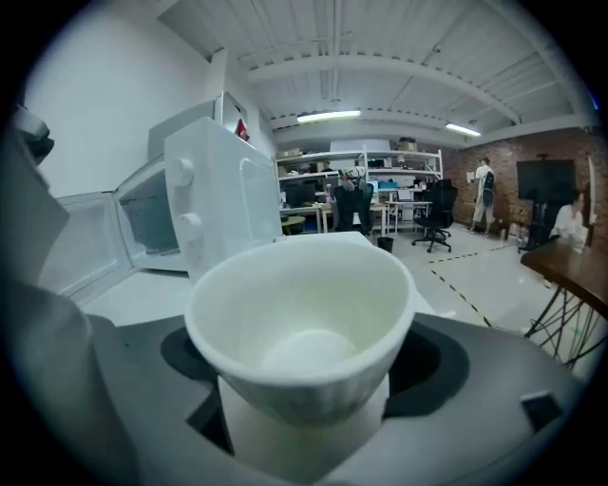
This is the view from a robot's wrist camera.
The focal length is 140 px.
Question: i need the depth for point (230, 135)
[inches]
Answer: 7.5 in.

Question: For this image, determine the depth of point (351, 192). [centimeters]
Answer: 168.6 cm.

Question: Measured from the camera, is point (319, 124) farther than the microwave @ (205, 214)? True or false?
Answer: True.

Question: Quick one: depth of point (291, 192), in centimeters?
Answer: 305.0 cm.

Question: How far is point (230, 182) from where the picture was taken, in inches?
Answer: 8.1 in.

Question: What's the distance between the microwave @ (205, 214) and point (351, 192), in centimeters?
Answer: 177.1 cm.

